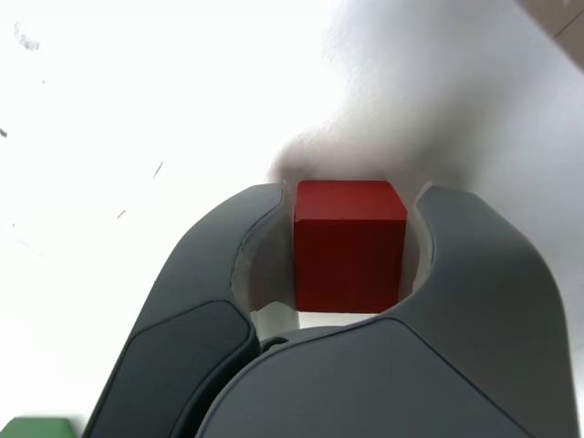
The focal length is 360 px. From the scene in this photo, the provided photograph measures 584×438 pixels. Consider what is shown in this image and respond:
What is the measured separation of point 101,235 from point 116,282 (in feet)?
0.091

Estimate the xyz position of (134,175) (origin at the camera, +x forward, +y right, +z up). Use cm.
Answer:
(15.9, -6.9, 2.0)

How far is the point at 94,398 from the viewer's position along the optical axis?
228 millimetres

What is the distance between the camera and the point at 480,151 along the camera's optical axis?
0.142 meters

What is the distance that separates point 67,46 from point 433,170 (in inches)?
6.07

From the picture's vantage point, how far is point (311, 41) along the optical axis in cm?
13.0

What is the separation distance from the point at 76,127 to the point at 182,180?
0.050 m

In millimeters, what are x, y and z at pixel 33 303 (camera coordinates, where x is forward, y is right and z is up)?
(197, -143, -47)

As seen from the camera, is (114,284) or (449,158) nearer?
(449,158)

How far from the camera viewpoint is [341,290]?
0.406 feet

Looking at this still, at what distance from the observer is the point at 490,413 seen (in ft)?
0.161

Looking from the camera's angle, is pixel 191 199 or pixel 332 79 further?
pixel 191 199

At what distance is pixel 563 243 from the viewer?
15.7 cm

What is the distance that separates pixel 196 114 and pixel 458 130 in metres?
0.105

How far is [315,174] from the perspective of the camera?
152mm

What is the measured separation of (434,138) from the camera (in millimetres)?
142

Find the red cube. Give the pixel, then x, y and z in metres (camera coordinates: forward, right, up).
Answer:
(349, 241), at (0.116, 0.019, -0.007)
